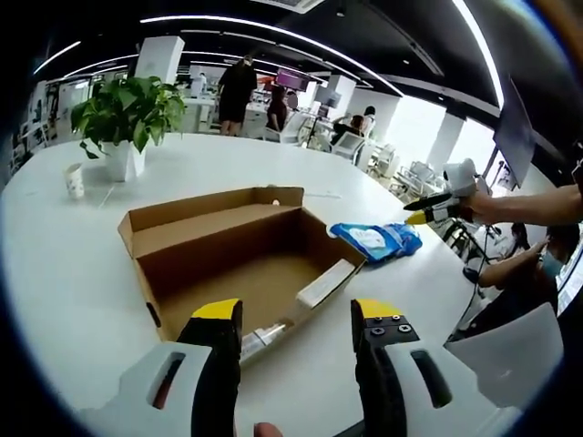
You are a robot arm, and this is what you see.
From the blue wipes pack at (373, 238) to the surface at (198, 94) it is 574 centimetres.
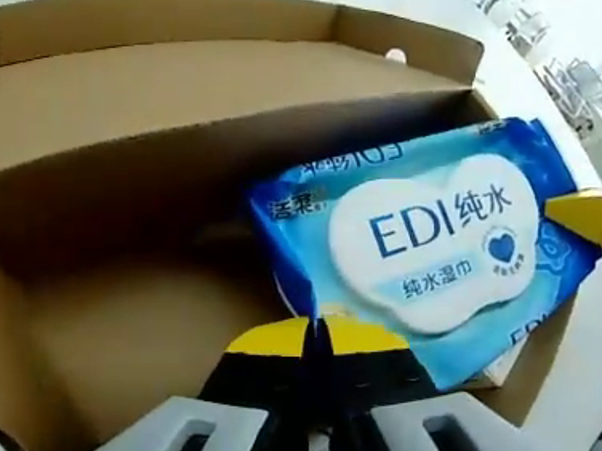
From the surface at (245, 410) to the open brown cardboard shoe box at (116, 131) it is 9 centimetres.
